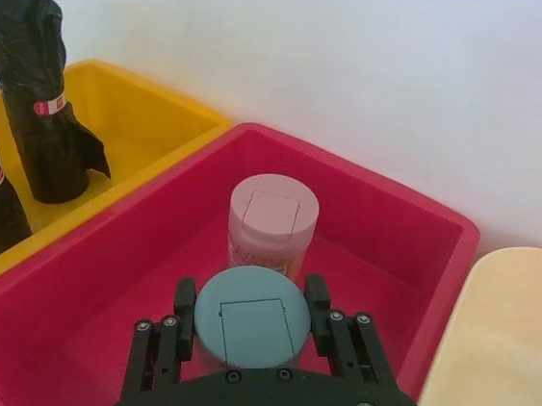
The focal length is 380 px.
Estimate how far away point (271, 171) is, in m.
0.29
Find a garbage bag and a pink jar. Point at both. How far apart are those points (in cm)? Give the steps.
Garbage bag: pixel (14, 18), depth ≈ 21.2 cm
Pink jar: pixel (273, 207), depth ≈ 20.5 cm
Difference in the image plane ≈ 18.0 cm
Depth difference = 21.2 − 20.5 = 0.7 cm
Distance = √(difference in the image plane² + depth difference²) = √(18.0² + 0.7²) = 18.0 cm
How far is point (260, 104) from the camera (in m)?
0.30
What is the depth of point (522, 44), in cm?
18.2
